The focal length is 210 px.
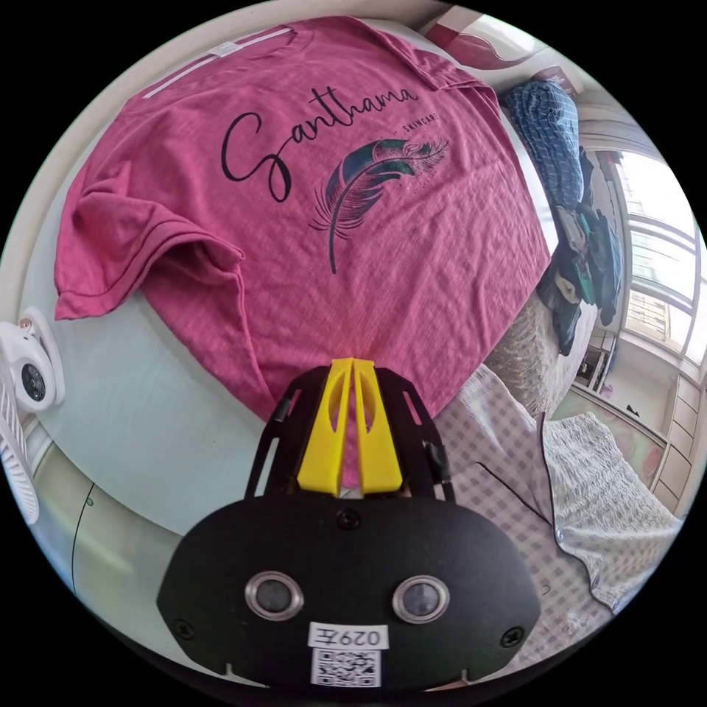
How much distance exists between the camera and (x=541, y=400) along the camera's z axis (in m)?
1.047

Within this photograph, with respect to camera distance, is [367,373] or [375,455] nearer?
[375,455]

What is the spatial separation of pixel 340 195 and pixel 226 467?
324 millimetres

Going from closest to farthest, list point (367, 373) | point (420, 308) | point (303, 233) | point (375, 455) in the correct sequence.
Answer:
point (375, 455) → point (367, 373) → point (303, 233) → point (420, 308)

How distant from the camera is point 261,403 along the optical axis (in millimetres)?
188

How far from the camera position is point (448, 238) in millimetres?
203

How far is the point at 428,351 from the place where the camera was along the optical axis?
24.7 centimetres

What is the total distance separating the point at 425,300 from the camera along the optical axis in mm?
221

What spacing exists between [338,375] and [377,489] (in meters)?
0.062

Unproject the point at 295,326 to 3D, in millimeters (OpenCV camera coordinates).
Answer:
(-57, -30, 183)

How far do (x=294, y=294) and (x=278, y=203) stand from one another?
0.083m

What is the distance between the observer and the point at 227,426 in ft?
0.624

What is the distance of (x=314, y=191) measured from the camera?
0.473 ft

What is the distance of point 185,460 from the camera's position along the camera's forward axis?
0.183 m

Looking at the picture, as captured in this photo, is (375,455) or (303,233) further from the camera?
(303,233)

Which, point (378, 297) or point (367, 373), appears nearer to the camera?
point (367, 373)

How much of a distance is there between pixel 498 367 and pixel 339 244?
991 mm

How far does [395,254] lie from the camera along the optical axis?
191 mm

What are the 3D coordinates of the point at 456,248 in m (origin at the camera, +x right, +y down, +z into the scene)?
(0.119, -0.133, 0.211)

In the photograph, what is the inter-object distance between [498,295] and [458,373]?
0.134m

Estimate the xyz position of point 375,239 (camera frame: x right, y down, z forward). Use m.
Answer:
(0.017, -0.115, 0.178)

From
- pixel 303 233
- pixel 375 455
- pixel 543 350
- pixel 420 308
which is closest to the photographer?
pixel 375 455

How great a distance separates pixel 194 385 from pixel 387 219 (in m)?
0.250
